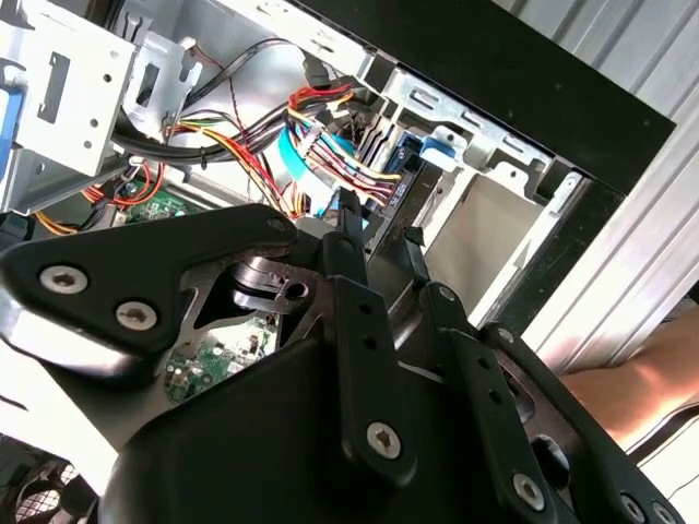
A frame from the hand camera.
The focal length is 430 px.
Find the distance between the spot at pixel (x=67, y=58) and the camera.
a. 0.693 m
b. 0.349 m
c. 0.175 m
c
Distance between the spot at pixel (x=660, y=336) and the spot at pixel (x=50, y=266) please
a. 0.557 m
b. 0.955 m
a
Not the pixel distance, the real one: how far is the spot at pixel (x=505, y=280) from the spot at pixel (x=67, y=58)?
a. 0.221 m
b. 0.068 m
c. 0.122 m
a
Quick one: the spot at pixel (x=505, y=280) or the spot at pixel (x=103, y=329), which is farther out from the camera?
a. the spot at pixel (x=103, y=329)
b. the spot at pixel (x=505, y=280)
b
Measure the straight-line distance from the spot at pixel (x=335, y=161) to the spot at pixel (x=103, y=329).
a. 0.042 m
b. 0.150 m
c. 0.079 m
b
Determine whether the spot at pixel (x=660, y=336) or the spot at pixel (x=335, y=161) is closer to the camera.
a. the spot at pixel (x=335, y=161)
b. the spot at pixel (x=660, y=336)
a
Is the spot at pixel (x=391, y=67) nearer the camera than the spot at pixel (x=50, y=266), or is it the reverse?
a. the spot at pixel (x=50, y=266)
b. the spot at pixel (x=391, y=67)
a
